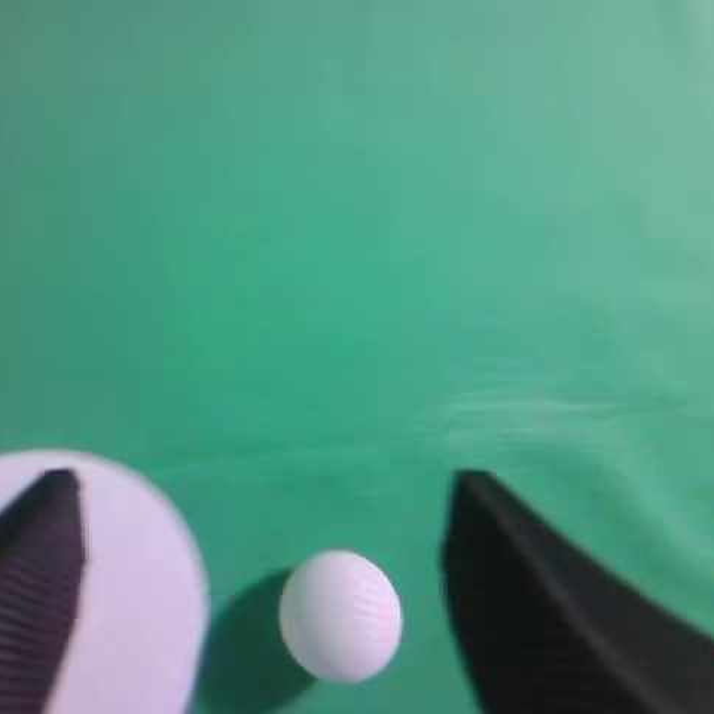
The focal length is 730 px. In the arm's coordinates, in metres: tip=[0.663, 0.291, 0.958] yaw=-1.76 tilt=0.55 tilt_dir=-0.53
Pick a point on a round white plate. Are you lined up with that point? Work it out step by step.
Round white plate: at (140, 579)
Spot straight below the gripper: (184, 479)
Error right in the image ≈ -0.015 m
Error up in the image ≈ -0.032 m
Image right, in the arm's axes = (cos(yaw), sin(yaw)) = (cos(-1.76), sin(-1.76)) = (-0.188, -0.982)
Image up, in the arm's axes = (-sin(yaw), cos(yaw)) = (0.982, -0.188)
Move = error right × image right + error up × image up = -0.015 × (-0.188, -0.982) + (-0.032) × (0.982, -0.188) = (-0.029, 0.021) m
New position = tip + move = (0.663, 0.291) + (-0.029, 0.021) = (0.634, 0.312) m
Distance to move = √((-0.029)² + 0.021²) = 0.036 m
Lined up (within 0.02 m)? 0.036 ≥ 0.02, so no
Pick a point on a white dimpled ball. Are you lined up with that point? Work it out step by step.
White dimpled ball: at (339, 615)
Spot straight below the gripper: (184, 479)
Error right in the image ≈ 0.047 m
Error up in the image ≈ -0.041 m
Image right, in the arm's axes = (cos(yaw), sin(yaw)) = (cos(-1.76), sin(-1.76)) = (-0.188, -0.982)
Image up, in the arm's axes = (-sin(yaw), cos(yaw)) = (0.982, -0.188)
Move = error right × image right + error up × image up = 0.047 × (-0.188, -0.982) + (-0.041) × (0.982, -0.188) = (-0.049, -0.038) m
New position = tip + move = (0.663, 0.291) + (-0.049, -0.038) = (0.614, 0.253) m
Distance to move = √((-0.049)² + (-0.038)²) = 0.062 m
Lined up (within 0.02 m)? 0.062 ≥ 0.02, so no
